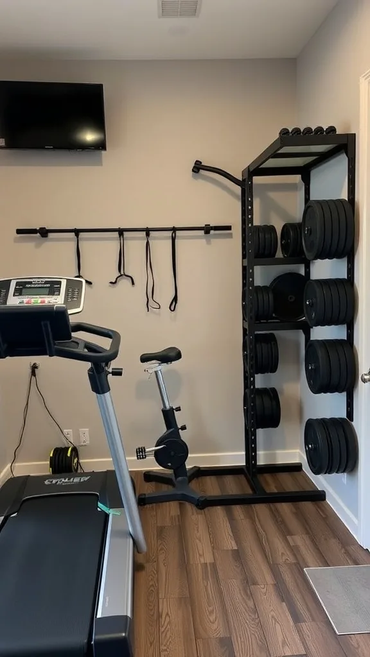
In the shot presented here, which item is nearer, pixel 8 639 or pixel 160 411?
pixel 8 639

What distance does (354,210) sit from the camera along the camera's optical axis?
2.39m

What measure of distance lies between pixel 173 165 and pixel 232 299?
100cm

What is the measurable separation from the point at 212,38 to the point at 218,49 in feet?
0.50

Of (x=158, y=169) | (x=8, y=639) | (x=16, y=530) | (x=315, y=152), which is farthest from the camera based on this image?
(x=158, y=169)

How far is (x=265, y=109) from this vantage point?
3.18 m

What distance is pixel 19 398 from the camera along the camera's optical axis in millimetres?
3264

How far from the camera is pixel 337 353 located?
244 cm

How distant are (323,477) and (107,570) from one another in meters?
1.59

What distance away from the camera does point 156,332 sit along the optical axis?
3295 millimetres

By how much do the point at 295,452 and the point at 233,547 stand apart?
1160mm

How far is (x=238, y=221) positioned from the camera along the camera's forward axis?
10.6ft

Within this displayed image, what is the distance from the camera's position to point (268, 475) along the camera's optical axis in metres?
3.30

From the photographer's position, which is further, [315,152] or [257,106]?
[257,106]

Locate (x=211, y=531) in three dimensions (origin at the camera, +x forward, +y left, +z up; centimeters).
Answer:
(260, -15, -113)

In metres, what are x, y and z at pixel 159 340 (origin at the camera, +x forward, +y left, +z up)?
(3.30, 0.18, -0.08)

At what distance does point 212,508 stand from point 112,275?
5.43 feet

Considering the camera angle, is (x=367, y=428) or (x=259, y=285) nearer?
(x=367, y=428)

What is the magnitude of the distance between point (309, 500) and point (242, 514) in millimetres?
447

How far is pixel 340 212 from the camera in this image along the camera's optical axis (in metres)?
2.35

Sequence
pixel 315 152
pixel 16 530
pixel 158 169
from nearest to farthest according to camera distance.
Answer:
pixel 16 530, pixel 315 152, pixel 158 169

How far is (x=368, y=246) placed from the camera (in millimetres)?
2295

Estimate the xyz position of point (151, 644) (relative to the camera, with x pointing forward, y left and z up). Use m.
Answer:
(1.84, 0.13, -1.25)
